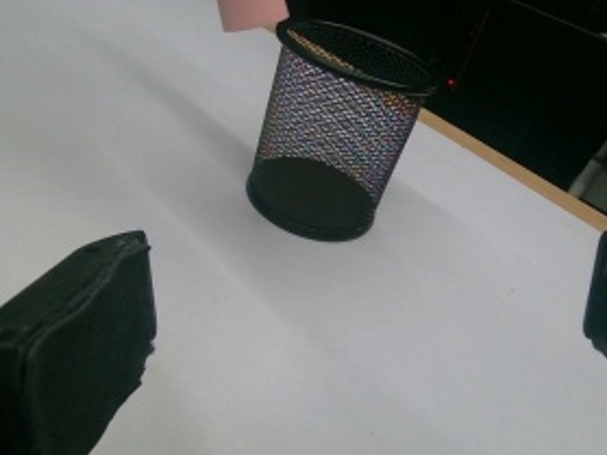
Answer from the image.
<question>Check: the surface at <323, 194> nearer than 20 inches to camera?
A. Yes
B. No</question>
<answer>A</answer>
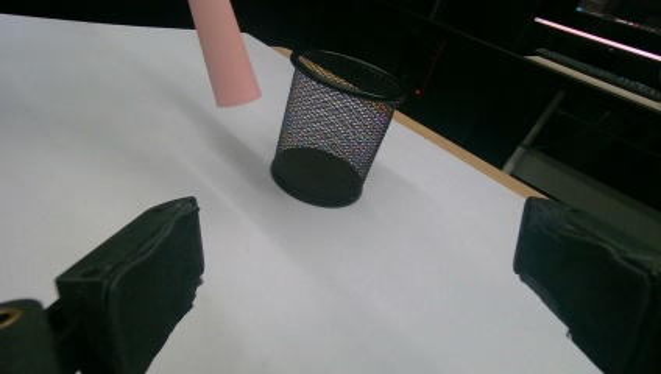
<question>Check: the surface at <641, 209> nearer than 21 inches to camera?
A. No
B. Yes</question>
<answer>A</answer>
